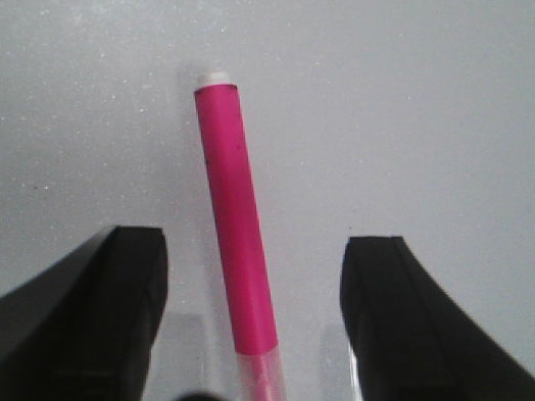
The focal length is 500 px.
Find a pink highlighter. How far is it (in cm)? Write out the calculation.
Location: (217, 98)
Edge pixels: (219, 250), (262, 243)
Size in pixels = √((262 − 219)² + (250 − 243)²) = 44 px
Actual size ≈ 1.5 cm
Depth = focal length × actual size / size in pixels = 500 × 1.5 / 44 = 17.0 cm
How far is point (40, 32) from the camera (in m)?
0.181
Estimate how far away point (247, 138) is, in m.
0.188
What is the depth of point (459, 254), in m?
0.198
